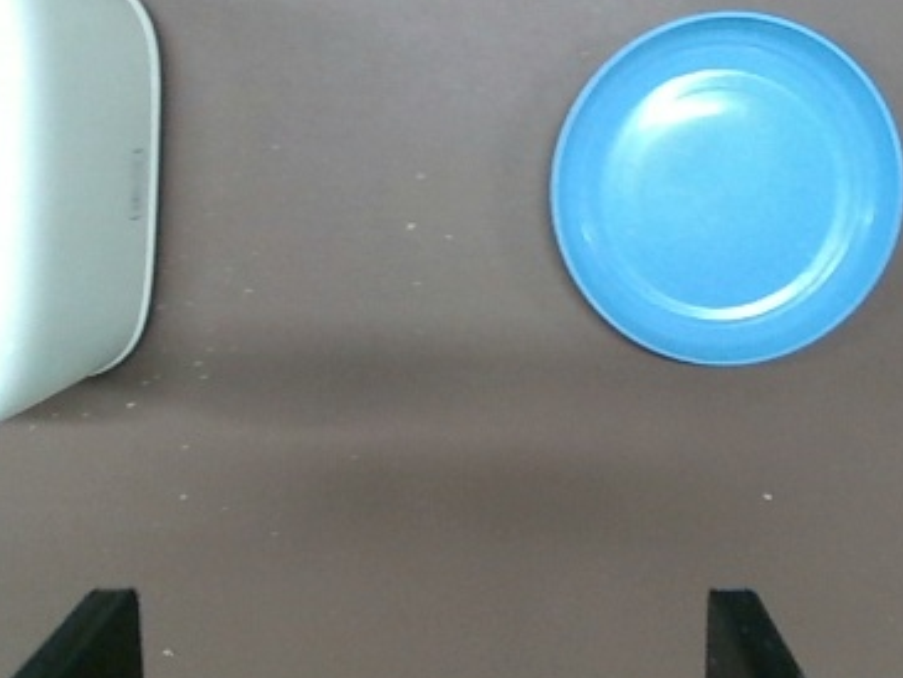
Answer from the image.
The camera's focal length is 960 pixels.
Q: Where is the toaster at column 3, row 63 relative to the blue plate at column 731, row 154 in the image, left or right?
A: Left.
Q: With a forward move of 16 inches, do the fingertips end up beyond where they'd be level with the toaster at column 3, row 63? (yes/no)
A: Yes.
